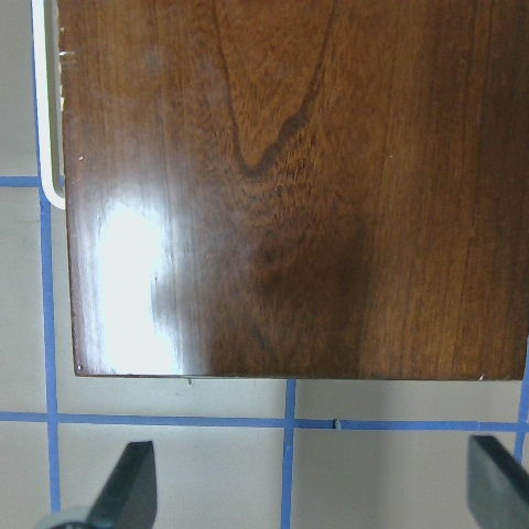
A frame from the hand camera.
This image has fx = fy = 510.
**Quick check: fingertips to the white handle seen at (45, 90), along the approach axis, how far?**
18 centimetres

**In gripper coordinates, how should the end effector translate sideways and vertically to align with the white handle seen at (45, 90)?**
left by 15 centimetres and up by 15 centimetres

